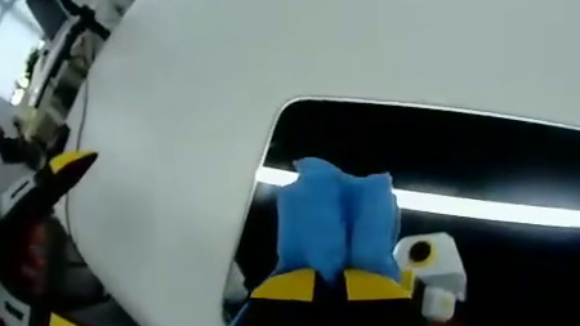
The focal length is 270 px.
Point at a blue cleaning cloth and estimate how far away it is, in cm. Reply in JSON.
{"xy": [337, 217], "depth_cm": 11.4}
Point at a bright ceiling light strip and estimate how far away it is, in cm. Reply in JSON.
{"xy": [418, 201], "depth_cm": 12.9}
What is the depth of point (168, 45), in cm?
31.0
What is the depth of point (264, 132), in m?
0.189
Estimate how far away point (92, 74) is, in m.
0.459
